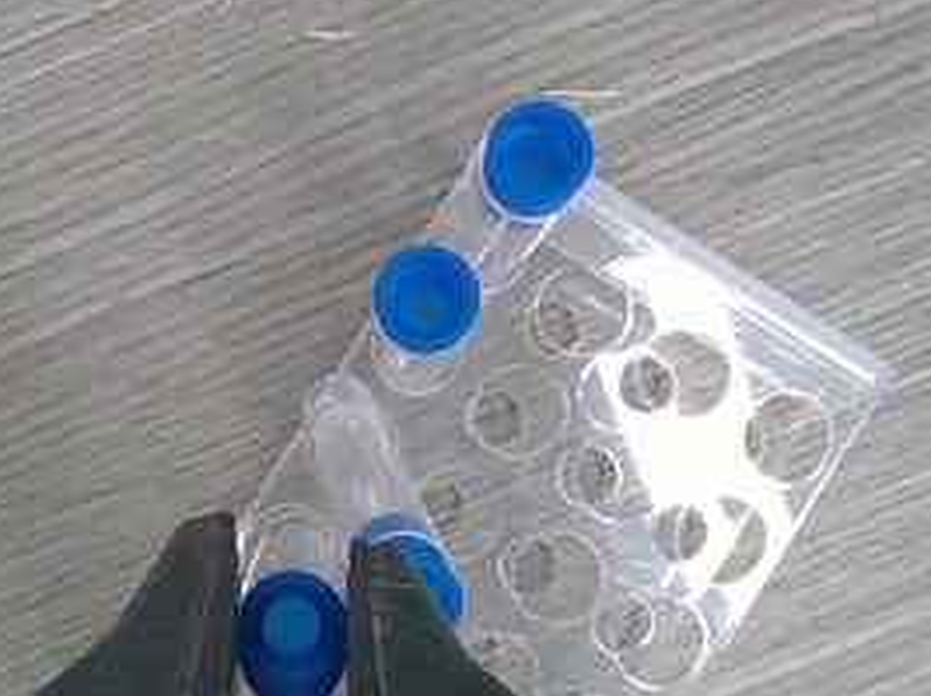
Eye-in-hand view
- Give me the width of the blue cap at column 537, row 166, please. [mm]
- Looks like 13 mm.
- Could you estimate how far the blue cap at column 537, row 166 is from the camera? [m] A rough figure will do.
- The depth is 0.17 m.
